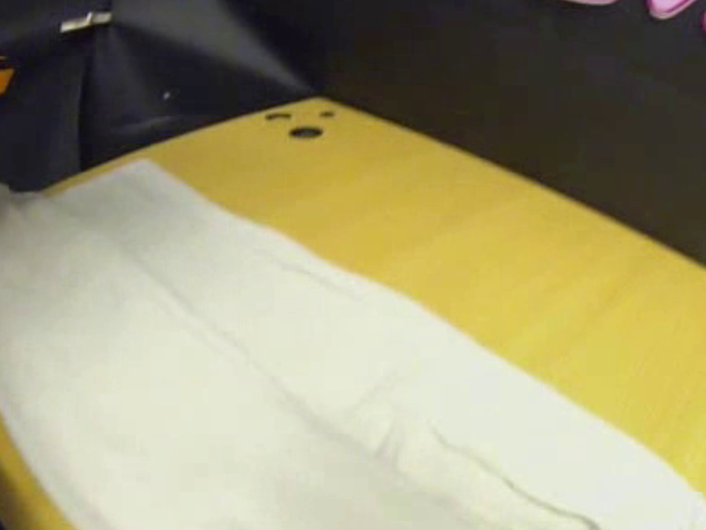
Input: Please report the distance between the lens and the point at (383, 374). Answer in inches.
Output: 18.8 in
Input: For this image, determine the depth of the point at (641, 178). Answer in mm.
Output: 655 mm
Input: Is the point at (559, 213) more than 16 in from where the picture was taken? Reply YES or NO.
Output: YES
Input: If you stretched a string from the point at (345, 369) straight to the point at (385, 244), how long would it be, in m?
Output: 0.221 m
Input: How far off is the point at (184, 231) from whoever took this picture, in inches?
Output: 26.1 in
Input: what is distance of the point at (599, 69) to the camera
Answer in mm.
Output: 616 mm
